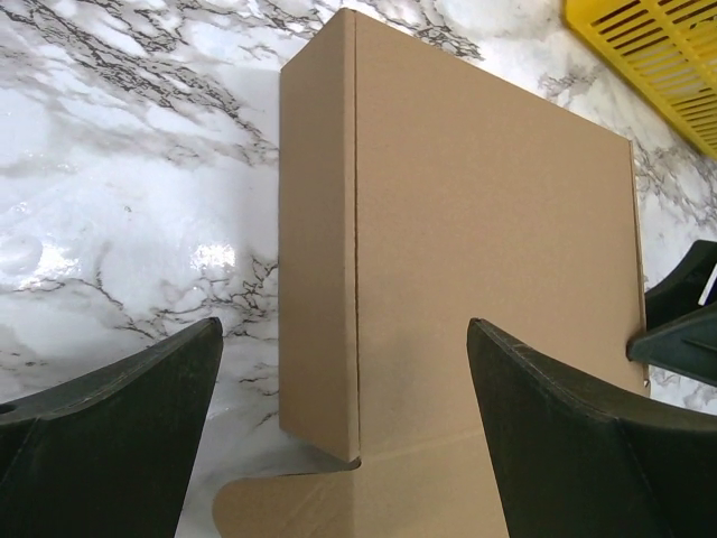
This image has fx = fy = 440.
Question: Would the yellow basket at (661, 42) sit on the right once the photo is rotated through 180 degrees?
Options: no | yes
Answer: no

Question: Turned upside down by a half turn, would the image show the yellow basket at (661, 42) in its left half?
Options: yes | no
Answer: yes

